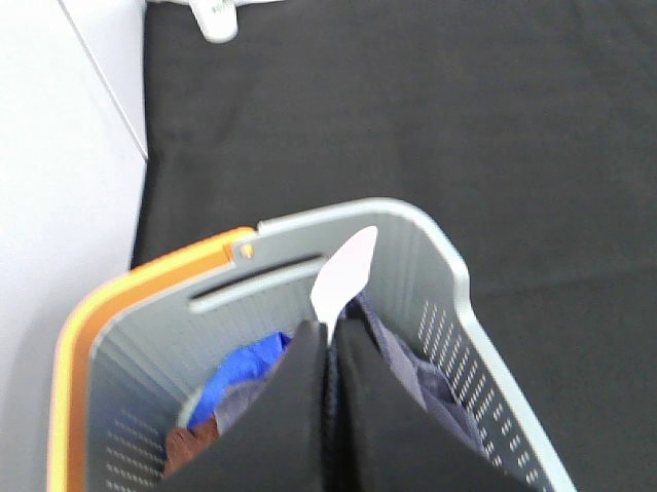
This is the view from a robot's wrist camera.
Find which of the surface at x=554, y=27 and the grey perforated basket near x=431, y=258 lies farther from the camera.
The surface at x=554, y=27
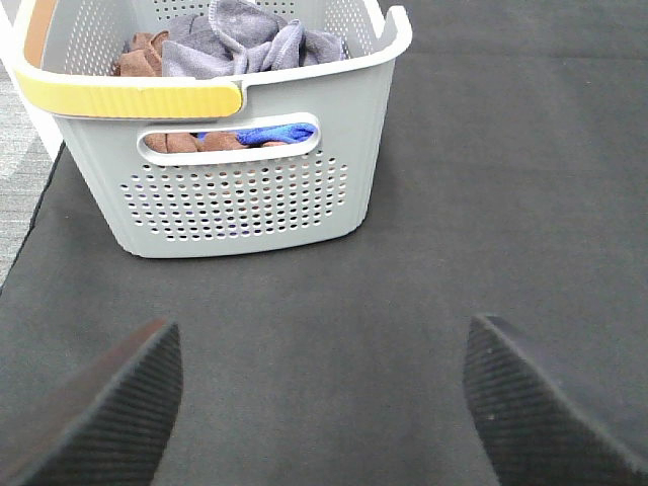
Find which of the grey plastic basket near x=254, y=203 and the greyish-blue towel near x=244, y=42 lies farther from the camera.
The greyish-blue towel
